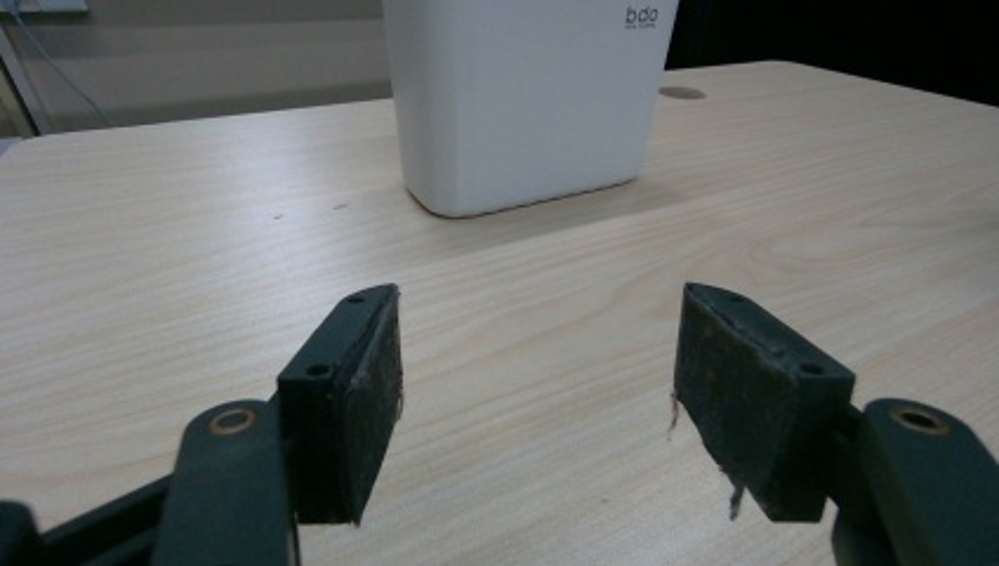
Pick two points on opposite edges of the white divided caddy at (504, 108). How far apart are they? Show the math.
Physical size: about 13.9 cm
Endpoints: (397, 108), (651, 108)
Size in pixels = 651 - 397 = 254 px
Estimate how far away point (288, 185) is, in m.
0.29
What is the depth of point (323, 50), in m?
1.40
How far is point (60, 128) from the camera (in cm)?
125.0
